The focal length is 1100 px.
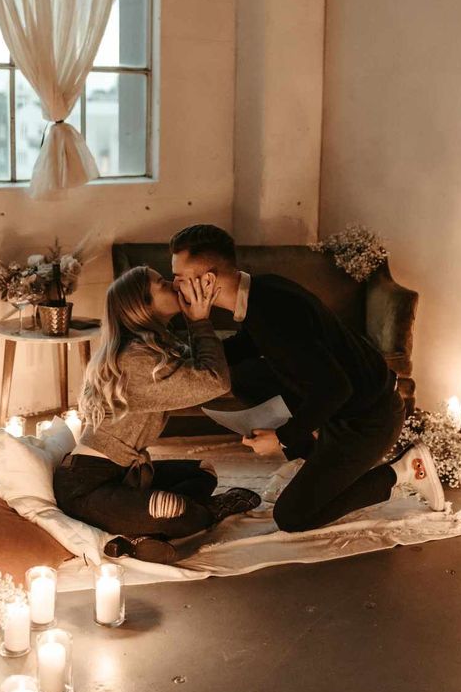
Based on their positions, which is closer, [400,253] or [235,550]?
[235,550]

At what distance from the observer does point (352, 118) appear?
19.2 feet

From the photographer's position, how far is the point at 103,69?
554cm

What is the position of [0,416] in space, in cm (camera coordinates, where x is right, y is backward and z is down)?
(-107, -510, 33)

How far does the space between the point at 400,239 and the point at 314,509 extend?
2.12m

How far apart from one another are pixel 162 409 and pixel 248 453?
53.7 inches

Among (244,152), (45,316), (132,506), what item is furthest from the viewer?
(244,152)

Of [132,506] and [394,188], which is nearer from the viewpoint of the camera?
[132,506]

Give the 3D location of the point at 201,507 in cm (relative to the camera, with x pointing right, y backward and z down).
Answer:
(-10, -400, 58)

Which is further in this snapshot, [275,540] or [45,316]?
[45,316]

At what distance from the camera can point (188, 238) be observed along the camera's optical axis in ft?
11.9

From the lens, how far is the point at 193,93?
5.77m

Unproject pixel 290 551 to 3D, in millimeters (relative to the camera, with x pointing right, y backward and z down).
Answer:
(215, -3989, 737)

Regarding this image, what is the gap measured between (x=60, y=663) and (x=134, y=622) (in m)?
0.52

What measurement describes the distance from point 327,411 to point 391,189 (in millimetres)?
2261

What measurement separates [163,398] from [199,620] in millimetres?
720

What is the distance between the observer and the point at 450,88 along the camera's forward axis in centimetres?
533

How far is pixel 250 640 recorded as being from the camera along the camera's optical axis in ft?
11.1

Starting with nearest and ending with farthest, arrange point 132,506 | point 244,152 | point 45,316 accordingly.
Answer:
1. point 132,506
2. point 45,316
3. point 244,152

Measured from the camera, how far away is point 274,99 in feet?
19.1

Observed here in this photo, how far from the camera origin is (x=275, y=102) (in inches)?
229

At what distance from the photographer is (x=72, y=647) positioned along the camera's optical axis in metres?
3.20

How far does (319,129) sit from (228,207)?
67 centimetres
